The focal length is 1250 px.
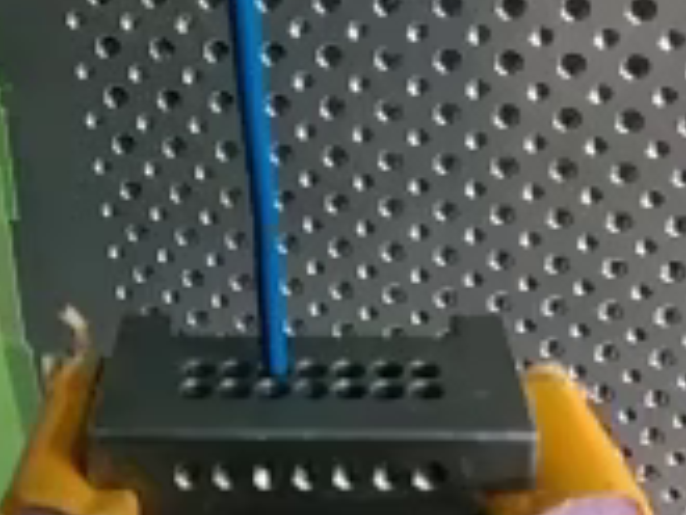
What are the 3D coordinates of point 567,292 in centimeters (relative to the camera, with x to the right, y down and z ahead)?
(8.3, 1.3, 46.6)

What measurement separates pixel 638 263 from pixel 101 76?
20.4cm

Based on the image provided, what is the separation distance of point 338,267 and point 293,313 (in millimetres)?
31

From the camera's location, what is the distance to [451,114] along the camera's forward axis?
1.426 feet

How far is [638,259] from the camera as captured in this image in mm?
452

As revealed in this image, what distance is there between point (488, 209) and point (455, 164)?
0.068ft

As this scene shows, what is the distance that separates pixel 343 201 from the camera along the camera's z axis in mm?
464

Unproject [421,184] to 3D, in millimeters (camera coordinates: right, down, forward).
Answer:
(29, -26, 454)

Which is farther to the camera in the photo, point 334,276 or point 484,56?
point 334,276

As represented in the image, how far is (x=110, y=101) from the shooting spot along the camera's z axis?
0.45 metres

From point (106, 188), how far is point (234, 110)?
6.6 centimetres

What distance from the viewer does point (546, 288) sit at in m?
0.47

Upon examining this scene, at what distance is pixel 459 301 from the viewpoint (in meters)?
0.48

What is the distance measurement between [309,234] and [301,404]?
1.162ft

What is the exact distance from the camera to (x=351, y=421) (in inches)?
4.51

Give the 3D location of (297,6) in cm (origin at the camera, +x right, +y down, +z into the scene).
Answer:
(-1.5, -8.4, 41.6)

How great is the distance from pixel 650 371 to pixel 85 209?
0.23m

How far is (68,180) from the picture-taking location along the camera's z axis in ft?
1.56

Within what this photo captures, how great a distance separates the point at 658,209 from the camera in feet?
1.44
